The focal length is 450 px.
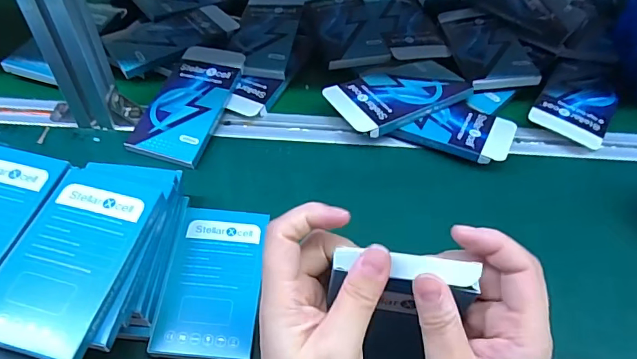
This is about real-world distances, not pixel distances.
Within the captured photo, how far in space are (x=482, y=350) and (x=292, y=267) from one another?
0.359ft

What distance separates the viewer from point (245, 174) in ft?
1.50

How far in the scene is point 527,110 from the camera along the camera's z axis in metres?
0.52

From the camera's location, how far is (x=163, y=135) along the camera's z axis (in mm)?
459

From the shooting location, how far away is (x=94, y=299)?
272 mm

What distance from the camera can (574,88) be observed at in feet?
1.83

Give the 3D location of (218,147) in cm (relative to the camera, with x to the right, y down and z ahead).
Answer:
(-10.6, -3.3, 46.8)

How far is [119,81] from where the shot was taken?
0.53m

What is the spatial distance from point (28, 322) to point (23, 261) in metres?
0.05

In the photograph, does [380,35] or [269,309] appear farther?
[380,35]

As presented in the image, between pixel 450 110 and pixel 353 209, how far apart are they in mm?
166

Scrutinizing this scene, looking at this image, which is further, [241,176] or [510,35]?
[510,35]

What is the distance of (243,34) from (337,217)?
39.1 cm

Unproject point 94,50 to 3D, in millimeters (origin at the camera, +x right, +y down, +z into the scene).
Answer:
(-219, -125, 430)

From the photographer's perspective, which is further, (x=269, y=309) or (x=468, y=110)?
(x=468, y=110)

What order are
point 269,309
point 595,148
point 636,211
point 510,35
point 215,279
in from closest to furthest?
point 269,309 < point 215,279 < point 636,211 < point 595,148 < point 510,35

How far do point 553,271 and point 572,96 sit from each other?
0.23 m

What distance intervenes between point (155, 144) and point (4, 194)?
16.0cm

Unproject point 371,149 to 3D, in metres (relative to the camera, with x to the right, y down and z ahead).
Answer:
(0.055, -0.031, 0.489)

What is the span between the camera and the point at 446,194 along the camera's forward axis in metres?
0.45

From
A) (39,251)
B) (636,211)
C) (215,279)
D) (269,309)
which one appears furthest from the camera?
(636,211)

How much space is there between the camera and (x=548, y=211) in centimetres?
45.0

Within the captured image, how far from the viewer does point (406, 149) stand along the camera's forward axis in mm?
491
